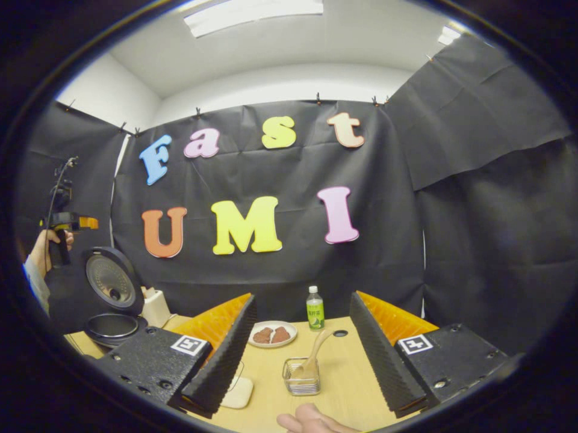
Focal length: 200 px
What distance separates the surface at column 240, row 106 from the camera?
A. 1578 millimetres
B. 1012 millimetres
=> B
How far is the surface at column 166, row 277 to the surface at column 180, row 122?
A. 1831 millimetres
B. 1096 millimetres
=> B
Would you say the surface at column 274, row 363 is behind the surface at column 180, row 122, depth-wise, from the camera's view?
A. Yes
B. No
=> B
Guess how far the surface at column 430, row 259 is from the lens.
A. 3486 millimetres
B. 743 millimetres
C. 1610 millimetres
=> B
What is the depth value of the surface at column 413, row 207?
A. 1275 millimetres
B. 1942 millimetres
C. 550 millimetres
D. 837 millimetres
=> D
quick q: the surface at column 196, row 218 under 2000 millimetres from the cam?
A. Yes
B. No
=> A
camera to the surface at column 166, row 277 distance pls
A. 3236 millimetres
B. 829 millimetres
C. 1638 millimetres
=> B
